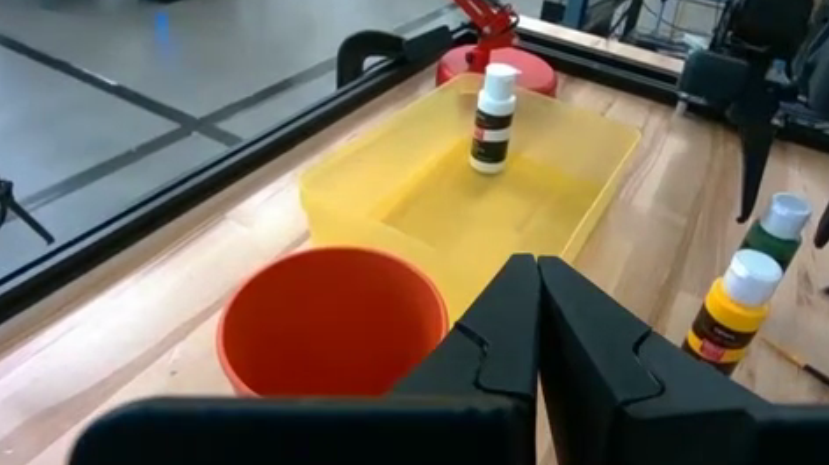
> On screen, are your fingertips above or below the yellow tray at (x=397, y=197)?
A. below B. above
A.
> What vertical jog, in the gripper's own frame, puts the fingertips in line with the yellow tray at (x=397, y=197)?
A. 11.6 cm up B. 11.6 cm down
B.
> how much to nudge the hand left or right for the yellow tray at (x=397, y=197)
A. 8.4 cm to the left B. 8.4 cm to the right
A.
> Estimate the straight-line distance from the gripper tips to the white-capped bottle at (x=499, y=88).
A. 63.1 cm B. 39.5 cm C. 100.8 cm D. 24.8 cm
B.
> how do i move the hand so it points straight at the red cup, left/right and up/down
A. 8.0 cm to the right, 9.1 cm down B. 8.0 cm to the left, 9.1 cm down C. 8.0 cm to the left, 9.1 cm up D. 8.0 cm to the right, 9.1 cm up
B.
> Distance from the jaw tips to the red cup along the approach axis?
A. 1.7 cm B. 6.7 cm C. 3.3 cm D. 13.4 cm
D.
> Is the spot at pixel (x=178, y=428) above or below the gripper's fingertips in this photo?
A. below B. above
A.
